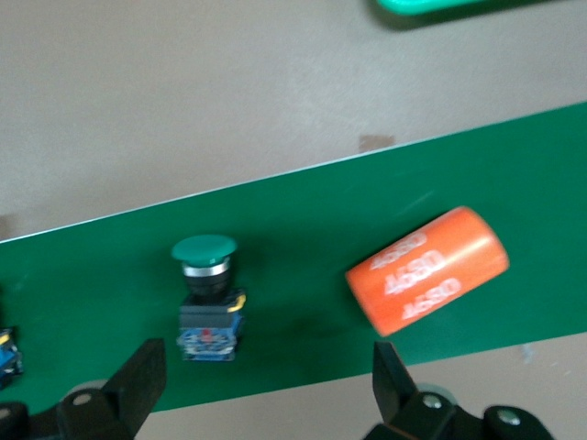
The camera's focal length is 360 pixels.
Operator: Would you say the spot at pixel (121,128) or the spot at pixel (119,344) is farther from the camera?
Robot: the spot at pixel (121,128)
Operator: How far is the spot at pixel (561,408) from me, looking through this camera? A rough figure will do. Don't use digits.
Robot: thirty-two centimetres
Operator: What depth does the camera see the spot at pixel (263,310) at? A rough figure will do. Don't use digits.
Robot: twenty-four centimetres
